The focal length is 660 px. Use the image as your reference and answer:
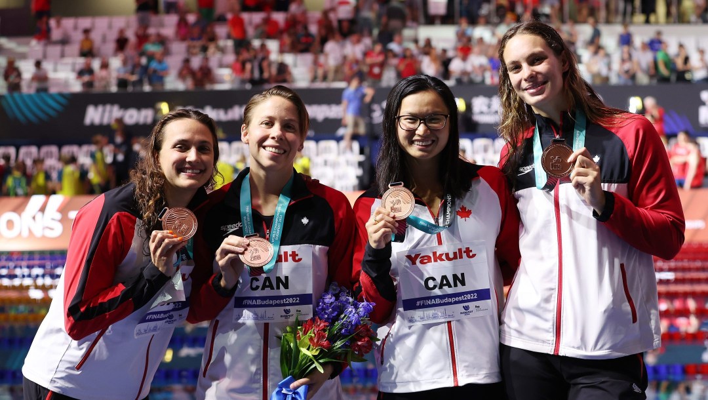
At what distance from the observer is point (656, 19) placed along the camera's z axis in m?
16.2

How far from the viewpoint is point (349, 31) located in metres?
16.3

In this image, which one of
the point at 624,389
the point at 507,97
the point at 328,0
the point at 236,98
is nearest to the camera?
the point at 624,389

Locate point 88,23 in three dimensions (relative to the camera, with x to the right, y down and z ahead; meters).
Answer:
(-7.43, -4.92, 18.41)

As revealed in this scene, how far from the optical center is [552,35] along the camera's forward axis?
2.52m

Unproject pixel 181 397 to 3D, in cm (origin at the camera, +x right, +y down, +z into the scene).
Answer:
(-119, 137, 455)

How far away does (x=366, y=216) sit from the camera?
8.30 ft

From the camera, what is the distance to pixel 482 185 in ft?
8.31

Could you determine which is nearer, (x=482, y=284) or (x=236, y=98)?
(x=482, y=284)

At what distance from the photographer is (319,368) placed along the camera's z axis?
7.61 ft

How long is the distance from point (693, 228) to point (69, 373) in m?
9.86

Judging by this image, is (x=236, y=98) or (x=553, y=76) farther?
(x=236, y=98)

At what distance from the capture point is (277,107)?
2.57m

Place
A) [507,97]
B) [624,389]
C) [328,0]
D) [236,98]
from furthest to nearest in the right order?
[328,0] → [236,98] → [507,97] → [624,389]

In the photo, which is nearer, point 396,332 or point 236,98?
point 396,332

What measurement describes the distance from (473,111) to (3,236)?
28.9 feet

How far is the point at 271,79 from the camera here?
14242 mm

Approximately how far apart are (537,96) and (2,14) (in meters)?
20.6

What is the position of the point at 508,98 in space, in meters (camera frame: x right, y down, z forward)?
(0.65, -0.42, 2.75)

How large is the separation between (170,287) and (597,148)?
1663mm

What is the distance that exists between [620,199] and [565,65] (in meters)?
0.61

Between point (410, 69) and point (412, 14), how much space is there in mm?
3026

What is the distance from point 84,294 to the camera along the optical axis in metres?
2.38
